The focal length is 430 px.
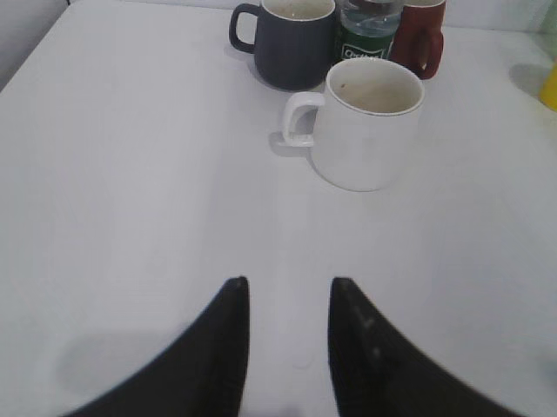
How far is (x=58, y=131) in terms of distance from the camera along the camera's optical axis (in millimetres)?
416

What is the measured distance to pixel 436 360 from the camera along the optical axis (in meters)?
0.290

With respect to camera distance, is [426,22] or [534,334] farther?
[426,22]

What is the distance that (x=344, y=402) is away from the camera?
0.320ft

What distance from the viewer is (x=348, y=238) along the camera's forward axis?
0.352 m

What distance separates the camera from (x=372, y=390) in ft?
0.230

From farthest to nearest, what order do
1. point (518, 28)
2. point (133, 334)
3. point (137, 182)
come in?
point (518, 28)
point (137, 182)
point (133, 334)

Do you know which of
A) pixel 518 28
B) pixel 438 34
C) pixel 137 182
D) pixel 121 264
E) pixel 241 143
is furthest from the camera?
pixel 518 28

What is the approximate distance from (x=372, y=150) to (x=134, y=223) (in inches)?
7.98

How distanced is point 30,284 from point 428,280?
0.961ft

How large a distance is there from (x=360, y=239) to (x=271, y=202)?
82mm

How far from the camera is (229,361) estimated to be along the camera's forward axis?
0.284 ft

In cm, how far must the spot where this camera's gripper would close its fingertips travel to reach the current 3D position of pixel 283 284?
20.3

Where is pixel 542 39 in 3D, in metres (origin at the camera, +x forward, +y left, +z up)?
(0.597, -0.365, 0.214)

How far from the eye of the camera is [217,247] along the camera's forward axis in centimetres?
33.9

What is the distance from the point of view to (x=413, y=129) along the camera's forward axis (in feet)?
1.163

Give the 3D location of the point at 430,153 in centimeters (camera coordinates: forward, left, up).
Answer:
(42.8, -15.1, 4.1)

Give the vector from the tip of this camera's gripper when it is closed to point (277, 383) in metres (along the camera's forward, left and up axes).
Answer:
(0.153, 0.003, -0.089)

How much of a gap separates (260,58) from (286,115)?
133 millimetres

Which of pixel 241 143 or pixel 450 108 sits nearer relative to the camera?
pixel 241 143

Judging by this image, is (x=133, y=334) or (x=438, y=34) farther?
(x=438, y=34)

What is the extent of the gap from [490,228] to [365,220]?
10.6 cm

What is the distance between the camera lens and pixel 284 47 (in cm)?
44.1

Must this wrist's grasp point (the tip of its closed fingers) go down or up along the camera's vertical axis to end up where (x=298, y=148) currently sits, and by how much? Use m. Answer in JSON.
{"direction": "up", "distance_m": 0.077}

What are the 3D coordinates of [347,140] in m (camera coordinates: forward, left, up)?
(0.349, -0.056, 0.044)

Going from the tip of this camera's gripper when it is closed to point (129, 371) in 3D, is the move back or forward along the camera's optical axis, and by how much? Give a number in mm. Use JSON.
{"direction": "forward", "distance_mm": 153}

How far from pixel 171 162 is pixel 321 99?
150 mm
